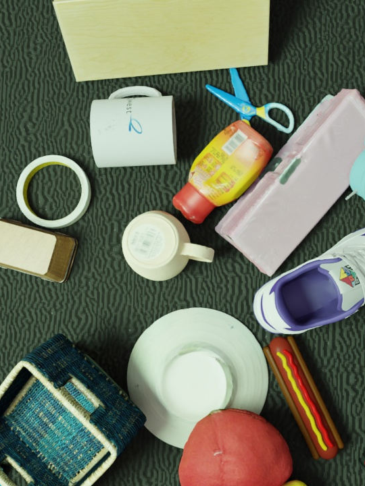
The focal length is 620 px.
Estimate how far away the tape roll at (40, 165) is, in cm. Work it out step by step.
Edges: (16, 191), (91, 191)
Actual size ≈ 9.7 cm
Size in the image = 91 - 16 = 75 px
Depth = focal length * actual size / size in the image = 620 * 9.7 / 75 = 80.2 cm
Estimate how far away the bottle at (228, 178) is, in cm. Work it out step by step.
Edges: (258, 133), (182, 215)
Actual size ≈ 13.8 cm
Size in the image = sqrt((258 - 182)^2 + (215 - 133)^2) = 112 px
Depth = focal length * actual size / size in the image = 620 * 13.8 / 112 = 76.4 cm
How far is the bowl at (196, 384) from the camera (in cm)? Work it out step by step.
Edges: (131, 400), (259, 343)
Actual size ≈ 16.9 cm
Size in the image = sqrt((259 - 131)^2 + (400 - 343)^2) = 140 px
Depth = focal length * actual size / size in the image = 620 * 16.9 / 140 = 74.8 cm
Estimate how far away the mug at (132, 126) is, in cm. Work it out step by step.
Edges: (89, 126), (175, 127)
Actual size ≈ 10.8 cm
Size in the image = sqrt((175 - 89)^2 + (127 - 126)^2) = 86 px
Depth = focal length * actual size / size in the image = 620 * 10.8 / 86 = 77.9 cm
